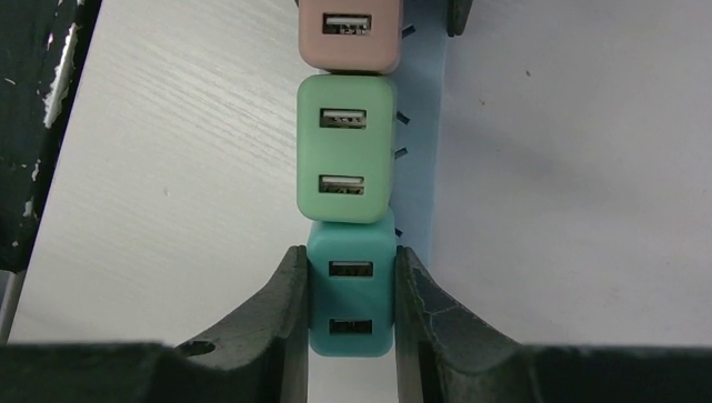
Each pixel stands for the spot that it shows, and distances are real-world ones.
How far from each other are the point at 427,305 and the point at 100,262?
0.19 metres

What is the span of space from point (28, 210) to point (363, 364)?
6.82 inches

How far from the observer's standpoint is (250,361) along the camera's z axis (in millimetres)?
62

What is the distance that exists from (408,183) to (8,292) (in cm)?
20.4

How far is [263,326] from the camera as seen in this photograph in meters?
0.09

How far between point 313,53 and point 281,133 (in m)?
0.08

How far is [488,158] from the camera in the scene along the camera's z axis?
0.648 ft

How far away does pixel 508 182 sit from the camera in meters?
0.20

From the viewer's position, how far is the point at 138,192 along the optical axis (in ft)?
0.71

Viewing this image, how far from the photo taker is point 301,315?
0.10 meters

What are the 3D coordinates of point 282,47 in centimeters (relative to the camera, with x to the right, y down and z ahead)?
(-3.0, -6.3, 19.6)

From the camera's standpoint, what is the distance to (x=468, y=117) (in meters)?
0.19

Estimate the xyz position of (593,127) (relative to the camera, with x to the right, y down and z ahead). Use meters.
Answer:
(0.095, -0.030, 0.190)

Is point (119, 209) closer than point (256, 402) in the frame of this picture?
No

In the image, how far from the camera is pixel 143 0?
0.20m

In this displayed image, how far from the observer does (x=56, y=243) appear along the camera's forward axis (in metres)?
0.23

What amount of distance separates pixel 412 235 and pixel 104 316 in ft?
0.51

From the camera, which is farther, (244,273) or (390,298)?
(244,273)

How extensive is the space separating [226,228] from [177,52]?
7.8cm

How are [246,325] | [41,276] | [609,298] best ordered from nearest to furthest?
[246,325] < [609,298] < [41,276]

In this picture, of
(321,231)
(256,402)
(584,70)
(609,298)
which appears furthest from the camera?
(609,298)

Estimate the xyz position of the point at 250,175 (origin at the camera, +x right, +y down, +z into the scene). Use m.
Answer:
(-0.046, -0.011, 0.210)
